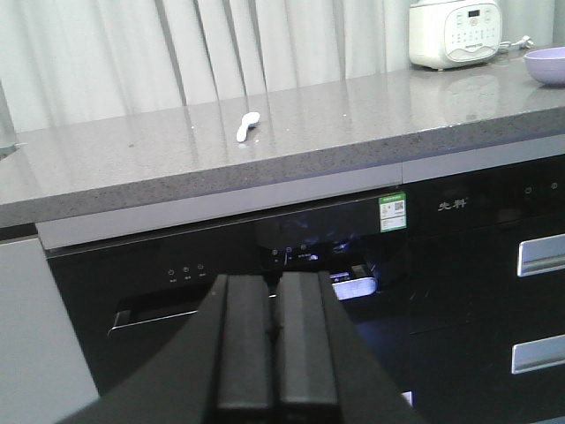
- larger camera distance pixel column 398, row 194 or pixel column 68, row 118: Pixel column 68, row 118
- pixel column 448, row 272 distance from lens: 81.3 cm
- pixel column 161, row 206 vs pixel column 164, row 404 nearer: Pixel column 164, row 404
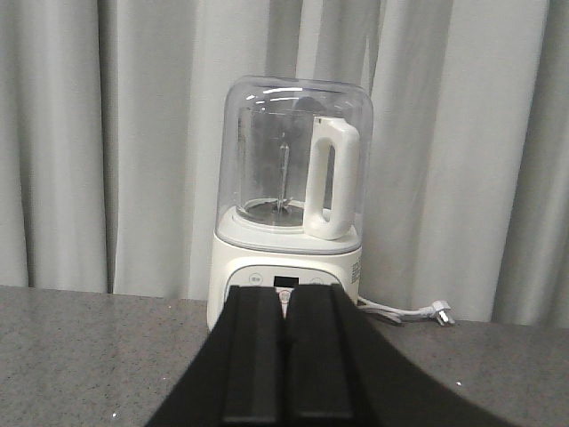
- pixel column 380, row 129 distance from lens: 67.3 cm
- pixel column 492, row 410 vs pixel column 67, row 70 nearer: Pixel column 492, row 410
